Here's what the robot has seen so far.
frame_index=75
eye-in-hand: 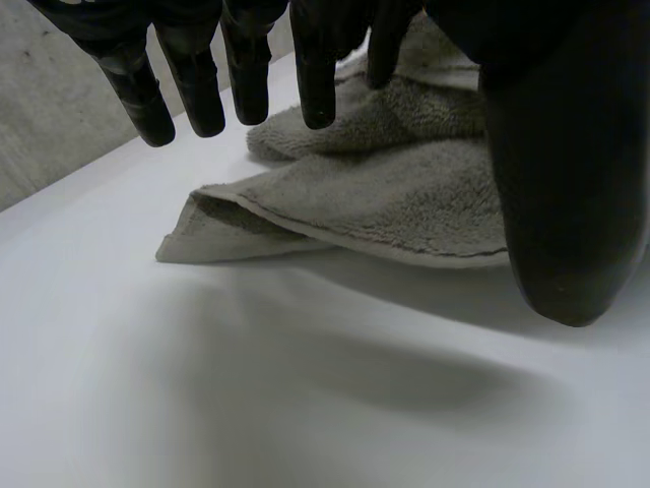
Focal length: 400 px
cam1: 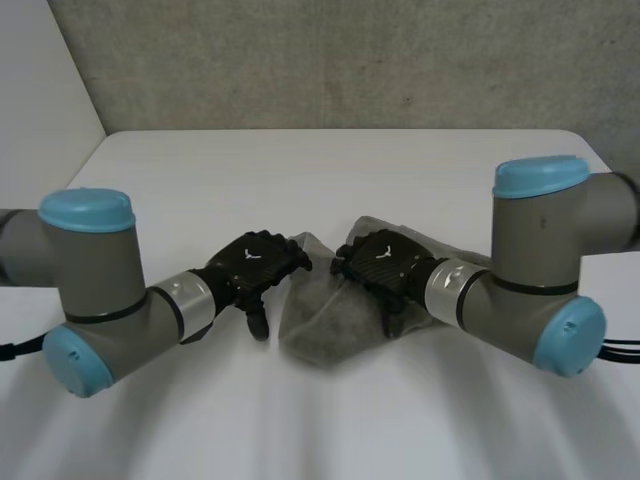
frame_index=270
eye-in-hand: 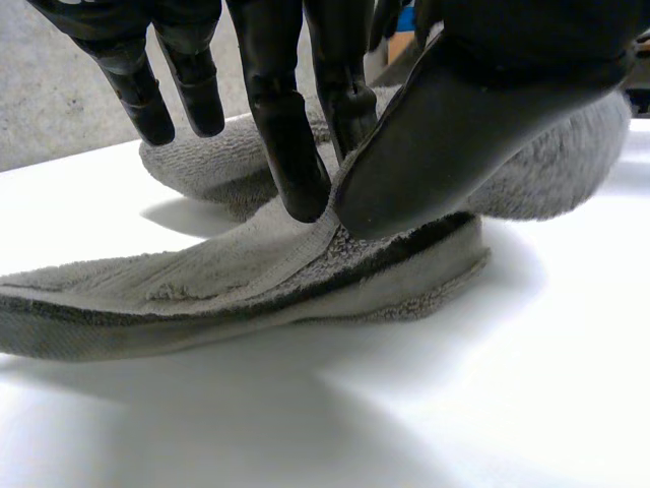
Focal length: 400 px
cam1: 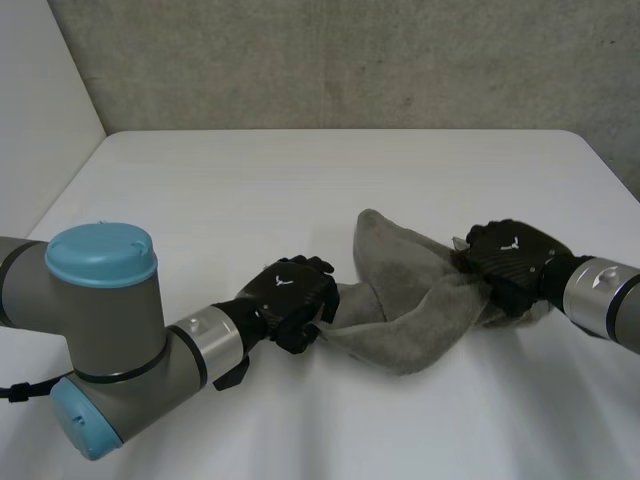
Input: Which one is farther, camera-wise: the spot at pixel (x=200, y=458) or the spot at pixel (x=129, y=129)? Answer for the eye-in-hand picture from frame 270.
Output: The spot at pixel (x=129, y=129).
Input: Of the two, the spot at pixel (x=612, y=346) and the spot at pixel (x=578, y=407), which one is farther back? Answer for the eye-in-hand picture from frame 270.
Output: The spot at pixel (x=612, y=346).
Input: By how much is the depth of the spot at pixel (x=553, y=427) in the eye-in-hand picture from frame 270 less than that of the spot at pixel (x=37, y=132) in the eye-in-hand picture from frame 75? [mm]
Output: 385 millimetres.
